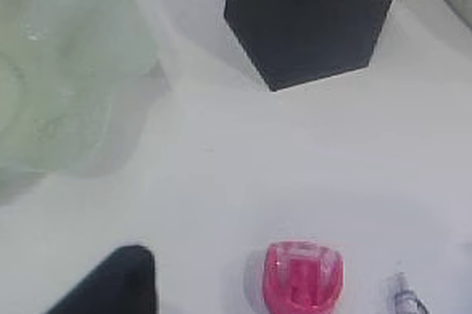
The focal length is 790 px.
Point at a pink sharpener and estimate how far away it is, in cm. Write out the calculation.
Position in the image: (302, 271)
Endpoints: (263, 286), (342, 286)
Size in pixels = 342 - 263 = 79 px
Physical size: about 3.7 cm
Depth = focal length * physical size / size in pixels = 790 * 3.7 / 79 = 37.0 cm
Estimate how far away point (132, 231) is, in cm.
38.9
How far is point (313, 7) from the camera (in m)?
0.430
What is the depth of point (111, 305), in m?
0.097
